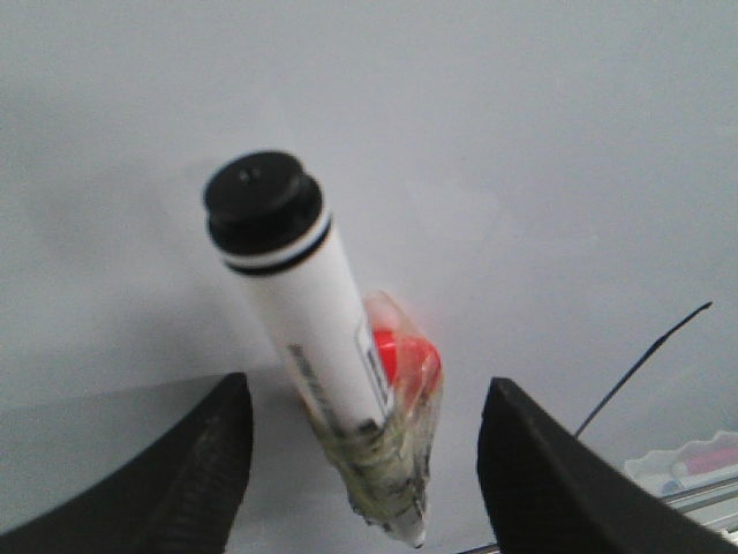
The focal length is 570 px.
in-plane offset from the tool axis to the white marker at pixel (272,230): Left by 1.2 cm; up by 5.1 cm
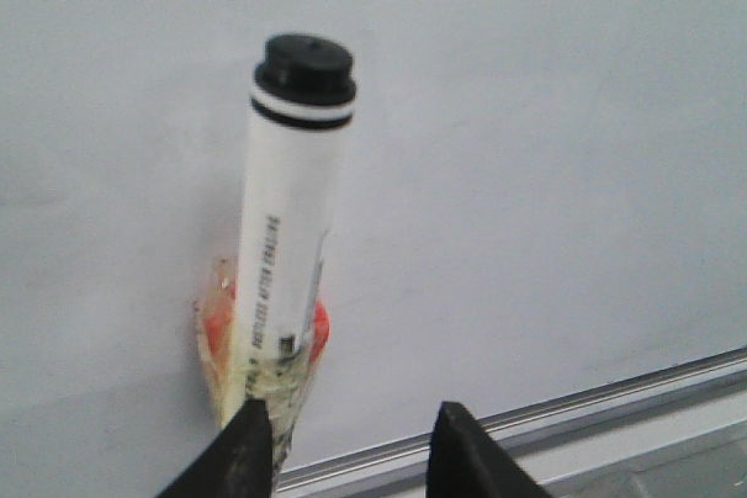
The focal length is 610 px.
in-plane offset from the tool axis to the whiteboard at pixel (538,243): Right by 4.9 cm; up by 2.3 cm
